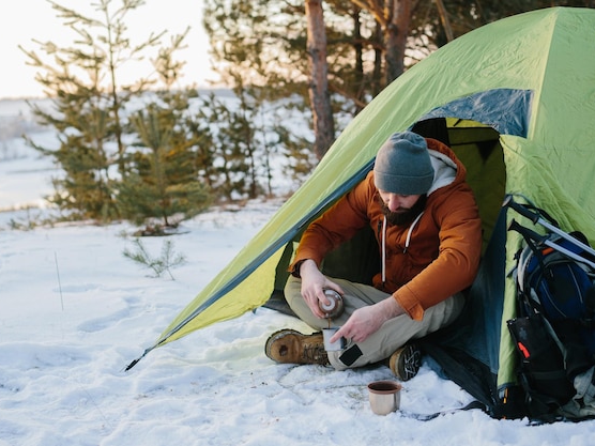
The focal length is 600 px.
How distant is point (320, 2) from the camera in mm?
7692

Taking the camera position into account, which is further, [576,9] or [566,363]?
[576,9]

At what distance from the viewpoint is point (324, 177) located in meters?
3.15

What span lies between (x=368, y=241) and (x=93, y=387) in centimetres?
178

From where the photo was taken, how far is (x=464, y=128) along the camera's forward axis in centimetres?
406

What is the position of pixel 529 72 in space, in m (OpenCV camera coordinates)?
(1.14, -0.75, 3.00)

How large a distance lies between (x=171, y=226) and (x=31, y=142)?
4261mm

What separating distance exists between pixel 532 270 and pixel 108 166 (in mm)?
9129

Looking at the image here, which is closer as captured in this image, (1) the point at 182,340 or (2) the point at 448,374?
(2) the point at 448,374

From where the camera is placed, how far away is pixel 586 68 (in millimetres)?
3028

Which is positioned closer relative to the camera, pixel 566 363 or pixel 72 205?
pixel 566 363

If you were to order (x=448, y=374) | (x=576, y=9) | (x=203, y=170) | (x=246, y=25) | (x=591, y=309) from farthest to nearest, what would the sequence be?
(x=203, y=170)
(x=246, y=25)
(x=576, y=9)
(x=448, y=374)
(x=591, y=309)

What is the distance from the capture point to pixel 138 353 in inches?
125

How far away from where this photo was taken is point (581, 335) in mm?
2190

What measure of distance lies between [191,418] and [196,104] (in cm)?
1374

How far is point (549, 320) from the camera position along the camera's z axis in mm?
2223

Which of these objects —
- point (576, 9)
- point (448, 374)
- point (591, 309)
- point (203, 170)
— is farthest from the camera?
point (203, 170)

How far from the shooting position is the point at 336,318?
2897mm

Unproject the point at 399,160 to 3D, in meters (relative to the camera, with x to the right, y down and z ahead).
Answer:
(0.44, -0.26, 2.58)

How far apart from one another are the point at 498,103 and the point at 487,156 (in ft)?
3.98

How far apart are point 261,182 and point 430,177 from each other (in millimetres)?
14714

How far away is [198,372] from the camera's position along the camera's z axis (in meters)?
2.92

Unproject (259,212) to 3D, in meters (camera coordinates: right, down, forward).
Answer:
(-0.66, -0.19, 10.43)
